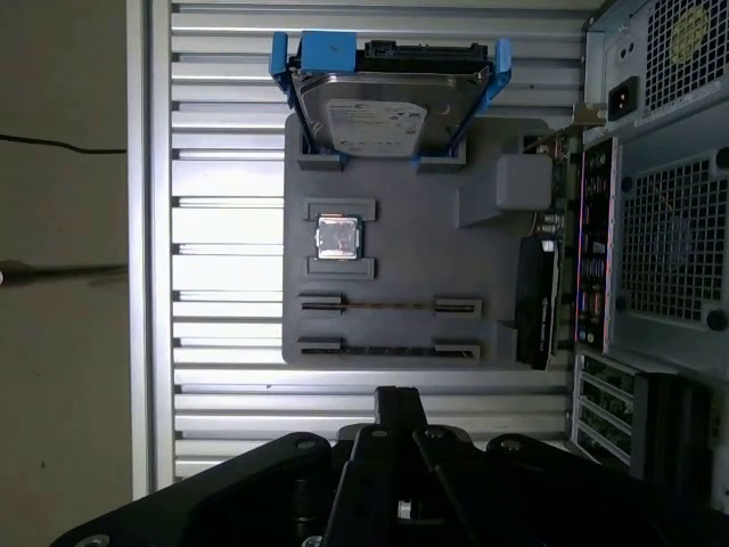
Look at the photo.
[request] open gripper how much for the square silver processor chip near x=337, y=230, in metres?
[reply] That'd be about 0.035 m.
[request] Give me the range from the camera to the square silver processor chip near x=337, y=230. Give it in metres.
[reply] Looks like 0.356 m.
